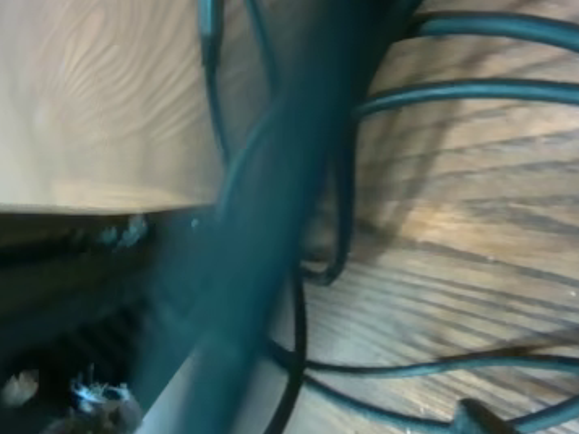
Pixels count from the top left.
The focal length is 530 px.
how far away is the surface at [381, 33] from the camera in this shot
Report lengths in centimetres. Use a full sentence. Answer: The distance between the lens and the surface at [381, 33] is 14 cm.
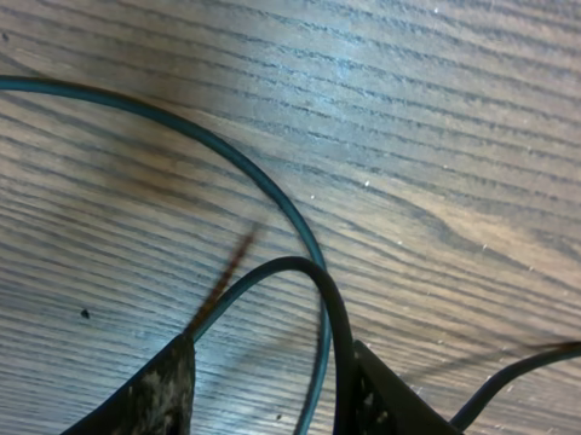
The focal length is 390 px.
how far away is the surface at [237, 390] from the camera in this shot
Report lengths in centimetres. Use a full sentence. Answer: The distance between the lens and the surface at [237, 390] is 15 cm.
